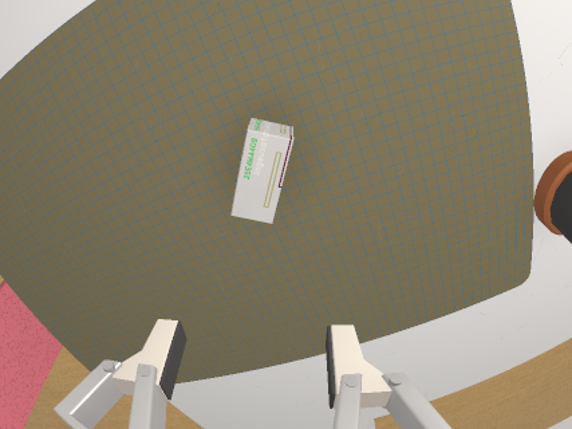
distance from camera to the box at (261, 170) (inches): 9.6
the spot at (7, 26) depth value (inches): 8.1
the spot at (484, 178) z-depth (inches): 11.0
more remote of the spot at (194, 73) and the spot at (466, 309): spot at (466, 309)
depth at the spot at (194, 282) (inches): 13.3
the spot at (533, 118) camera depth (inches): 9.9
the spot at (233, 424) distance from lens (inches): 19.6
